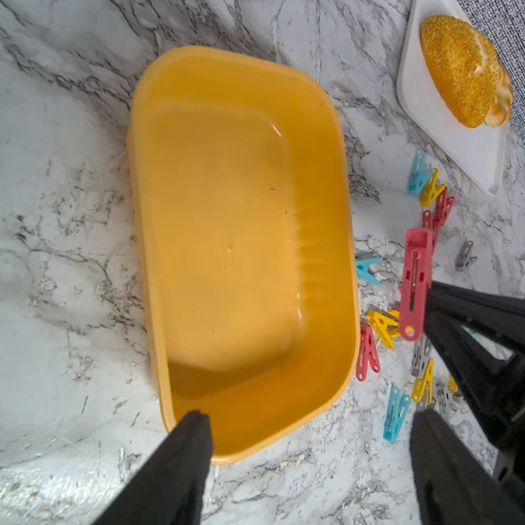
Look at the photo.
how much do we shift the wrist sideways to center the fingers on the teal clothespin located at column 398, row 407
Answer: Approximately 11.2 centimetres to the right.
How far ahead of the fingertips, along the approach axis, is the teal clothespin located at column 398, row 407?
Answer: 22.1 centimetres or so.
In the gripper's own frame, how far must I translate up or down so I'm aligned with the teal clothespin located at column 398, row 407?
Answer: It's 28.3 centimetres down in the gripper's frame.
